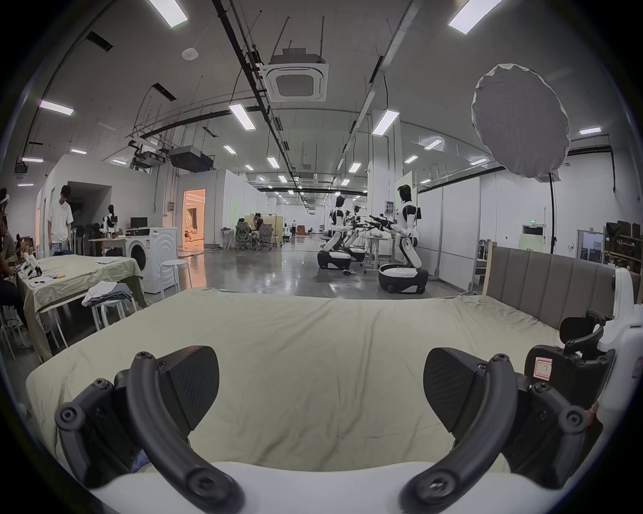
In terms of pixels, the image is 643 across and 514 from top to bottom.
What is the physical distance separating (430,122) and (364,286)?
22.759 ft

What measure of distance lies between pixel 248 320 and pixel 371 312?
0.541m

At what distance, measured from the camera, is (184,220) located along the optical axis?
6.513 meters

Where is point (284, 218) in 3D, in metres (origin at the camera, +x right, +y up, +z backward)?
(-1.625, 1.733, -8.170)

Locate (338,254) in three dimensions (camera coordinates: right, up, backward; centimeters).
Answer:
(35.0, 7.4, -405.3)

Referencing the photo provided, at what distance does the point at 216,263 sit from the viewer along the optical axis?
432.4 cm

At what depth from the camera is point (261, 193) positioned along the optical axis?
8.042m

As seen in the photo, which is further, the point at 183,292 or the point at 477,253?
the point at 477,253

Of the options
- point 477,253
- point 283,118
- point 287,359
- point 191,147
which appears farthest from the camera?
point 283,118

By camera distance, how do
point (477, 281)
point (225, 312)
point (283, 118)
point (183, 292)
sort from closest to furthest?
1. point (225, 312)
2. point (183, 292)
3. point (477, 281)
4. point (283, 118)

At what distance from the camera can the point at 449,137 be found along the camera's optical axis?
598.9cm

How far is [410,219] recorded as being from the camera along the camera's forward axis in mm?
2389

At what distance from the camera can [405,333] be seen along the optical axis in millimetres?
632

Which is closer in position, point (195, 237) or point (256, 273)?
point (256, 273)

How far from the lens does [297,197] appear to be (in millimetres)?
8129

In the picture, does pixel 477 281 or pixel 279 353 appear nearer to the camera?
pixel 279 353

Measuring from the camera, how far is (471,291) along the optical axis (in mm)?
2314

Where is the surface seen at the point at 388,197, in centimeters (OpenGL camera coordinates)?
(225.5, 203.7, -596.2)

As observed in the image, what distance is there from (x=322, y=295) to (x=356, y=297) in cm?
46.6

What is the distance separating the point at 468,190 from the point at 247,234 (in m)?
6.707

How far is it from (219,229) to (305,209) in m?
3.735

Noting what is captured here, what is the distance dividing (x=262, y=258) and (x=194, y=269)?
2105 mm

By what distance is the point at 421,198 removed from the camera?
12.780 ft
